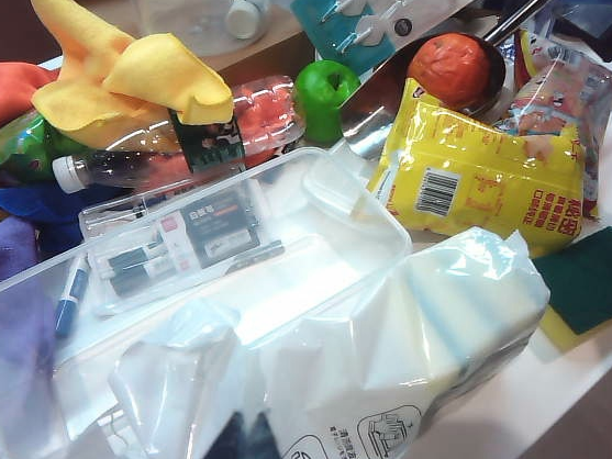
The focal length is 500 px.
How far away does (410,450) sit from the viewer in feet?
1.162

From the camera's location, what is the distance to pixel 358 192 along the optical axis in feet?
1.298

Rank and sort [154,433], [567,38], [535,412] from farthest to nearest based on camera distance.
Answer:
[567,38] > [535,412] > [154,433]

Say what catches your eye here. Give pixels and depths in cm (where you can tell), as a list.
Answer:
- transparent plastic box [367, 194]
- pen blister pack [175, 245]: 45.8 cm
- scoop [497, 74]: 50.3 cm
- printed sponge bag [378, 387]: 27.9 cm

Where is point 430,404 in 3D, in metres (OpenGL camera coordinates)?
(0.072, -0.101, -0.289)

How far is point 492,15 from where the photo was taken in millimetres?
579

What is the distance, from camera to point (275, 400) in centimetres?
27.1

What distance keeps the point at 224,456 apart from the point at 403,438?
0.235m

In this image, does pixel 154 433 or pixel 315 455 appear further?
pixel 315 455

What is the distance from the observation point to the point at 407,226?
0.429 metres

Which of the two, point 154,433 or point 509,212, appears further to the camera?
point 509,212

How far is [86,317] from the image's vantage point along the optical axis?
0.433 m

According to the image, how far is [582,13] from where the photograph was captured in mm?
498

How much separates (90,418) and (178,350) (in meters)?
0.168

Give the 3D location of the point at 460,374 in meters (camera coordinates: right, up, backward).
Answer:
(0.089, -0.084, -0.288)

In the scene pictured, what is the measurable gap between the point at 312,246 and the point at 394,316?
0.620ft

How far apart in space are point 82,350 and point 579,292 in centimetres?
40.2

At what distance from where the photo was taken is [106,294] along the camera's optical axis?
444 millimetres
